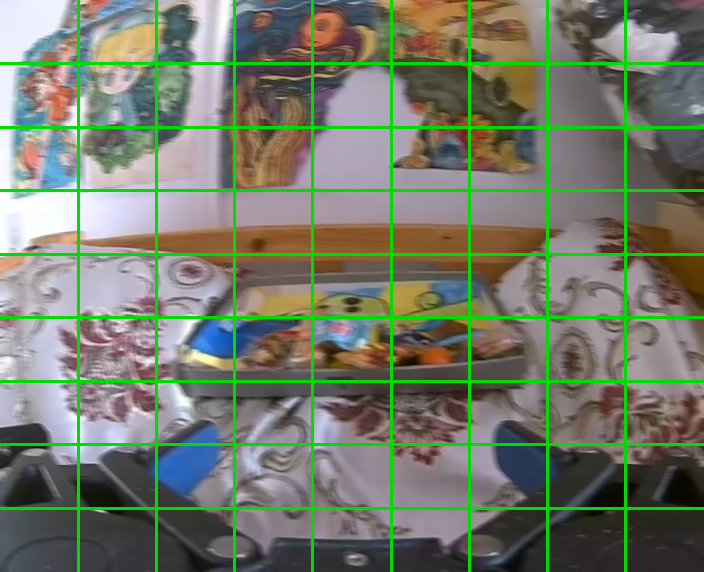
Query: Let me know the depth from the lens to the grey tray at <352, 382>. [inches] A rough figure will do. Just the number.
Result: 16
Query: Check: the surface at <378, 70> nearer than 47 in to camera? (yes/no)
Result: Yes
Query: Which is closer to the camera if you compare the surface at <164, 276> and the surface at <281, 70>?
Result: surface at <164, 276>
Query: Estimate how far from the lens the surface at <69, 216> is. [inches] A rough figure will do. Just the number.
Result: 29
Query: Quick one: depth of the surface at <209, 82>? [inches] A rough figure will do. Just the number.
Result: 26
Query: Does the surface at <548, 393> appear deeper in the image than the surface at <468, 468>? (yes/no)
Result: Yes
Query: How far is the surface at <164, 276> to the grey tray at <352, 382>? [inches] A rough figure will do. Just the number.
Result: 12
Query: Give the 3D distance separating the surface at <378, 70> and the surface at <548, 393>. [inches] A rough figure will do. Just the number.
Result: 22
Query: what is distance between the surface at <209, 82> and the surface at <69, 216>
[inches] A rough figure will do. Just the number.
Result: 16
